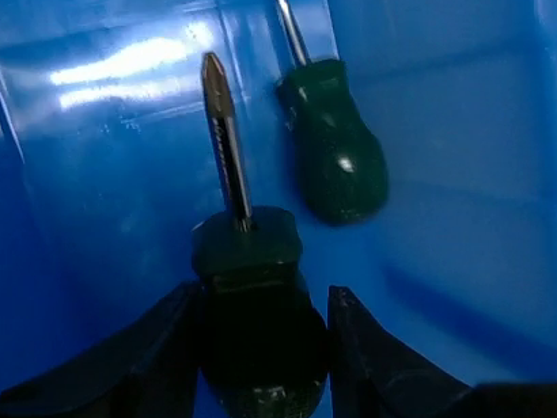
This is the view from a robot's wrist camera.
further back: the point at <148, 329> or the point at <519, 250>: the point at <519, 250>
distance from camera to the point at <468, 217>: 17 centimetres
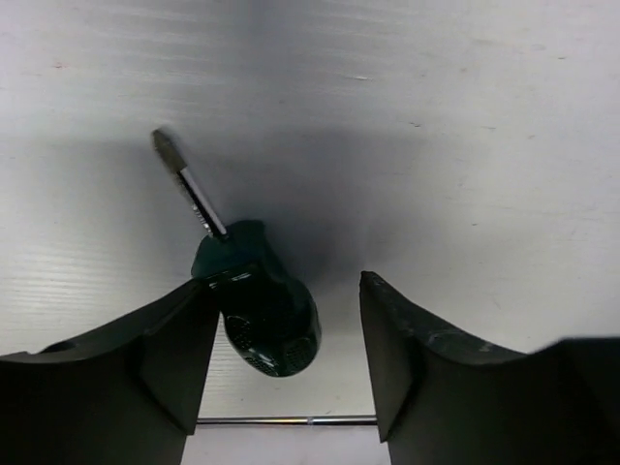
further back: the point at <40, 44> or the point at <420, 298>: the point at <420, 298>
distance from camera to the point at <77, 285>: 15 centimetres
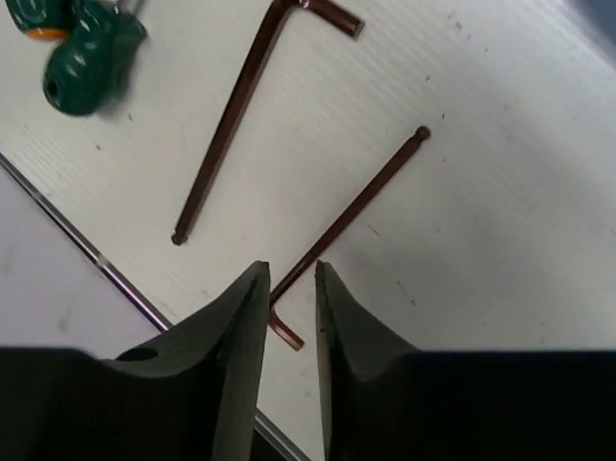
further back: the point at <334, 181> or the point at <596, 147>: the point at <334, 181>
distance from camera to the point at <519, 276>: 20 centimetres
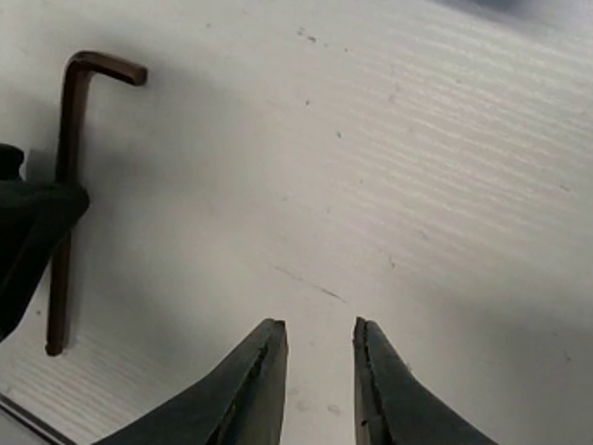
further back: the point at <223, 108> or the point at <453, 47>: the point at <223, 108>
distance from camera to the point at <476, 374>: 25 centimetres
